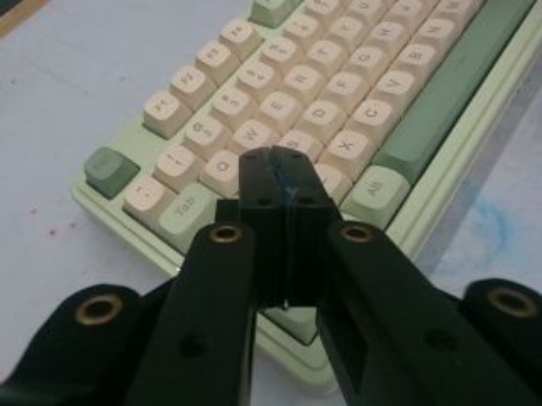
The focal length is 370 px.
Along the viewing direction, how far away is pixel [105, 278]? 17.1 centimetres.
Which of pixel [151, 274] and pixel [53, 388] is at the front, depth-wise? Pixel [53, 388].
So how far away from us is pixel [36, 241] in this picture? 19.1 centimetres.
